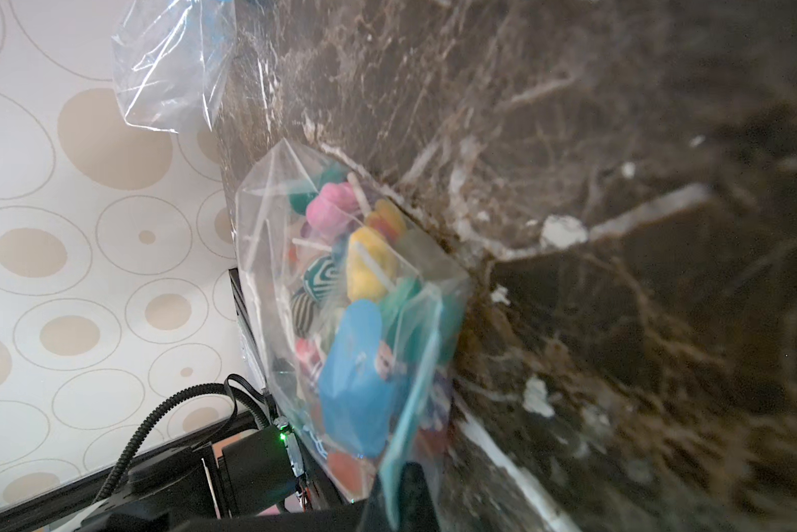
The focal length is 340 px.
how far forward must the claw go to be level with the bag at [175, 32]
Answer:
18.3 centimeters.
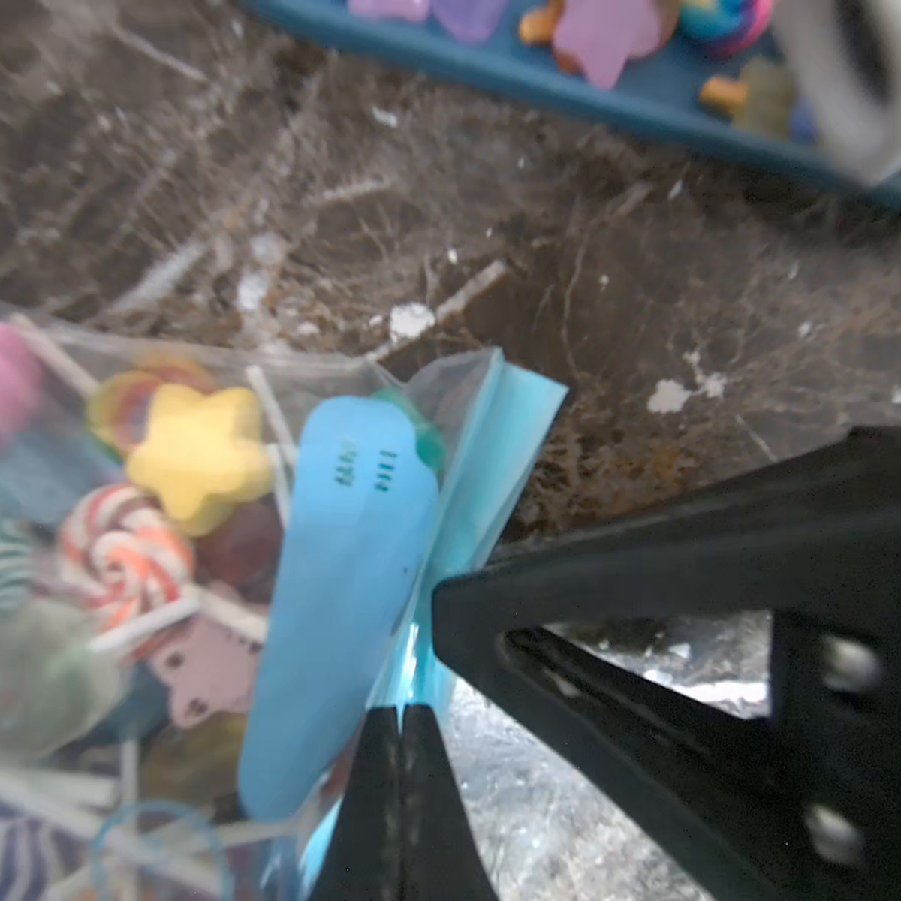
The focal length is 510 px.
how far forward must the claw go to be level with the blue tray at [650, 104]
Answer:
5.3 centimeters.
